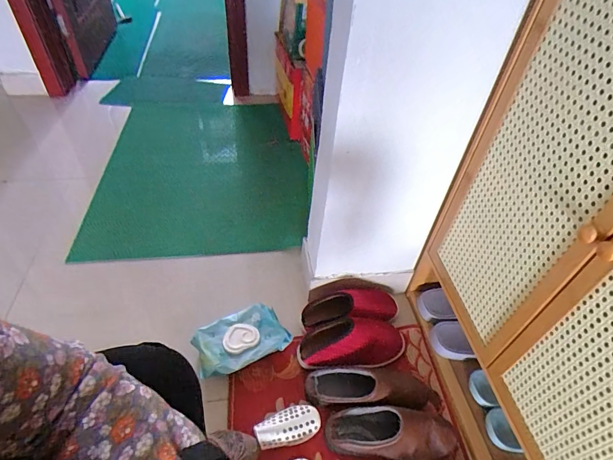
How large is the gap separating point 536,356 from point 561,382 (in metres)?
0.052

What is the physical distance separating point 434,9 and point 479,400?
2.500 ft

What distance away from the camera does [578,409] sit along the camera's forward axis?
1.664ft

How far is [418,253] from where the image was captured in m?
0.925

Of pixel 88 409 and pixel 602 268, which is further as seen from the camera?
pixel 602 268

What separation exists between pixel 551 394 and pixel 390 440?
30.8 centimetres

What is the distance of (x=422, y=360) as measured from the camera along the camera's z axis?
0.897 meters

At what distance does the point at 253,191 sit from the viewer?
1393mm

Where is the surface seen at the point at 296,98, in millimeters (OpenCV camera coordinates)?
(-36, -465, 1335)

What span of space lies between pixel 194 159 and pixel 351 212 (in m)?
0.797

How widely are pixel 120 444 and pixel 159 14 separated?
6.961 feet

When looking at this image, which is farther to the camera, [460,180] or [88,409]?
[460,180]

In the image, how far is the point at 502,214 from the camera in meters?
0.646

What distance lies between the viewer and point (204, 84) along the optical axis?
170.6 cm

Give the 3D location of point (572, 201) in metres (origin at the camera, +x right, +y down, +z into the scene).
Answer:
(0.346, -0.037, 0.493)

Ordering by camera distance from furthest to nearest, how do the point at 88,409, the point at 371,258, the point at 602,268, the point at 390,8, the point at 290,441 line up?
the point at 371,258, the point at 290,441, the point at 390,8, the point at 602,268, the point at 88,409

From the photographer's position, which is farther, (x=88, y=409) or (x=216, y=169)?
(x=216, y=169)

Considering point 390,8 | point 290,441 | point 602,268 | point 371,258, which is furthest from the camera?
point 371,258

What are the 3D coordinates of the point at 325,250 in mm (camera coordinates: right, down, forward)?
(44, 49, 892)

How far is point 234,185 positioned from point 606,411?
1195 millimetres

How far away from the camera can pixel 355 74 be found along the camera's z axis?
58.1 cm

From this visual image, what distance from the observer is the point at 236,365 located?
2.630 ft

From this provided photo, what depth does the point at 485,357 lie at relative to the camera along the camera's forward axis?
69.7 centimetres
